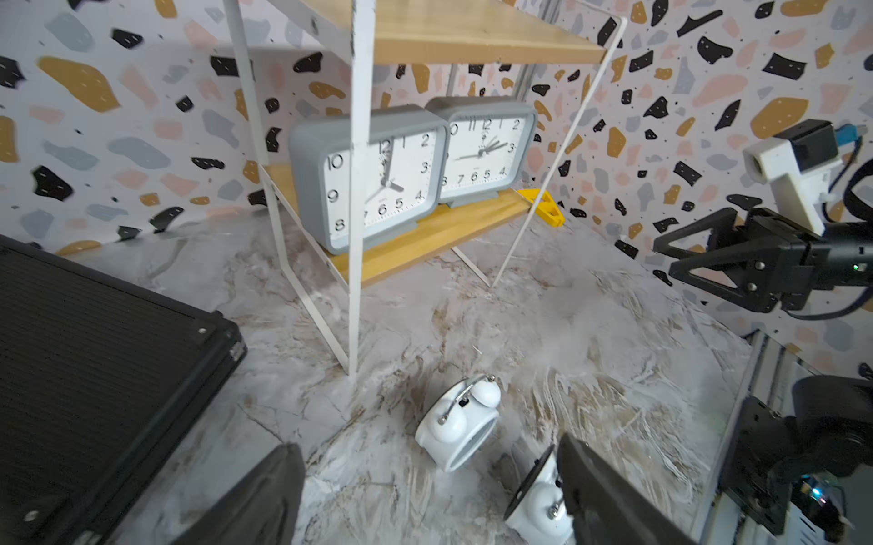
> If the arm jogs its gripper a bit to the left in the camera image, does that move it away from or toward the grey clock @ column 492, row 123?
away from
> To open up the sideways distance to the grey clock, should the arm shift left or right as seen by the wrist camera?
left
